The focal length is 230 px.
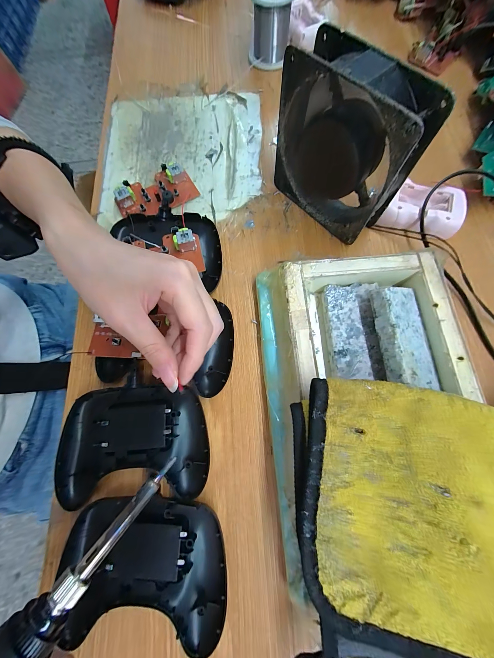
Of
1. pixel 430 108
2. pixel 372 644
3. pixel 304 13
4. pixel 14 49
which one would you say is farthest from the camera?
pixel 14 49

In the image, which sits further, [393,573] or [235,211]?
[235,211]

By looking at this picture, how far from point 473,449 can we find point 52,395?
39.5 centimetres

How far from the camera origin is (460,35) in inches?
12.82

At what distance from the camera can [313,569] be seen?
136 millimetres

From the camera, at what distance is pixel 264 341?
0.221 m

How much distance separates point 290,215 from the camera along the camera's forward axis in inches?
10.71

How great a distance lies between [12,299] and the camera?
11.52 inches

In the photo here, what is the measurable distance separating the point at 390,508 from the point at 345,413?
63mm

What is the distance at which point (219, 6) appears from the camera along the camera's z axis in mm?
392

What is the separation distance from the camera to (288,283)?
0.671 ft

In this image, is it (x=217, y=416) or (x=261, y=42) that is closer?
(x=217, y=416)

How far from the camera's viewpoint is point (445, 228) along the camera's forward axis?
24.2 cm

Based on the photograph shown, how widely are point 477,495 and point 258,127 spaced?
41.1 cm

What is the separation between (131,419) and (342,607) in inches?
7.39

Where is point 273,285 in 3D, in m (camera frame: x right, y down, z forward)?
(0.026, -0.042, 0.226)

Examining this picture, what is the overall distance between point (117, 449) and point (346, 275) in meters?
0.249

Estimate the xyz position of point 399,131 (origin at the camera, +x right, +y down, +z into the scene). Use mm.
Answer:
(100, -129, 153)

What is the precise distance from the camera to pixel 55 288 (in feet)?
1.205

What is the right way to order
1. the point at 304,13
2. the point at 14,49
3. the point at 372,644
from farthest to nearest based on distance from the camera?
the point at 14,49 → the point at 304,13 → the point at 372,644

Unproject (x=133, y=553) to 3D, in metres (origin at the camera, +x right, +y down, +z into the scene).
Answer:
(-0.088, 0.174, 0.181)

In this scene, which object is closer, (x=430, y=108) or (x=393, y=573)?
(x=393, y=573)

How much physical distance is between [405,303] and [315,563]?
194mm
